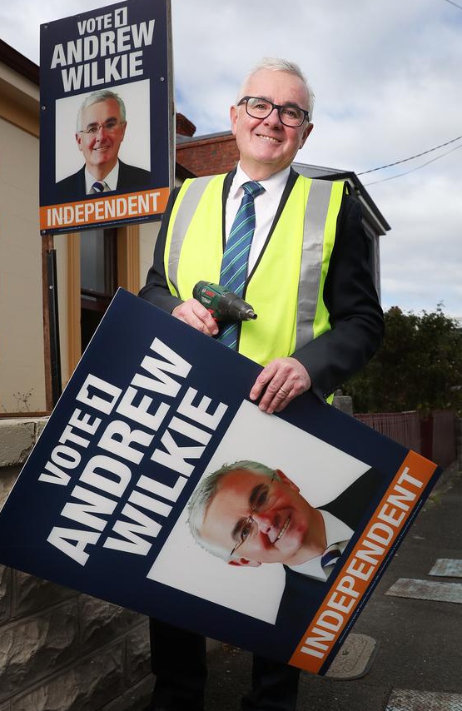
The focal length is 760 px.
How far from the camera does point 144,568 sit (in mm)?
2049

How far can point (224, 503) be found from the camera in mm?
2067

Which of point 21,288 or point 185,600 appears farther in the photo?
point 21,288

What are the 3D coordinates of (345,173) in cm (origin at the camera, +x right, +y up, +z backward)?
(239, 381, -1593)

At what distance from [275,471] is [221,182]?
0.97 m

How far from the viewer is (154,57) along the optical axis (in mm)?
3721

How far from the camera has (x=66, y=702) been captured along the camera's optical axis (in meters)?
2.46

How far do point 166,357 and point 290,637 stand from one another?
0.90 m

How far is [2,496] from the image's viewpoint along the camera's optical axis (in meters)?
2.27

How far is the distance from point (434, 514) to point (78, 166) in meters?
6.64

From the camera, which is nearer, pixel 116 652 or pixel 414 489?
pixel 414 489

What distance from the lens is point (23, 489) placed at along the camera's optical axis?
6.40 ft

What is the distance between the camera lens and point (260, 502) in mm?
2073

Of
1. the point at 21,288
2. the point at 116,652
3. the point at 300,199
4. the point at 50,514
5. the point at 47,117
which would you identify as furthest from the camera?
the point at 21,288

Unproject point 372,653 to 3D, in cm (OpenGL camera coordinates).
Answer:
(65, -137, -345)

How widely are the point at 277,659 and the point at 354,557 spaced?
380 mm

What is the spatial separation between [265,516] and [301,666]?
51 centimetres

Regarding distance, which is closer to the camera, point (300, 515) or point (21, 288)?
point (300, 515)

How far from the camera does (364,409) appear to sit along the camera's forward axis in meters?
15.1

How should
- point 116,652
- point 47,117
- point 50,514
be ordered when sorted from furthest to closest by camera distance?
1. point 47,117
2. point 116,652
3. point 50,514

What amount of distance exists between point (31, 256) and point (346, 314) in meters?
6.33

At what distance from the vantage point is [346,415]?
2.11m

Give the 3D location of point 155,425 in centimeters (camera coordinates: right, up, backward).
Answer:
(-20, -18, -200)
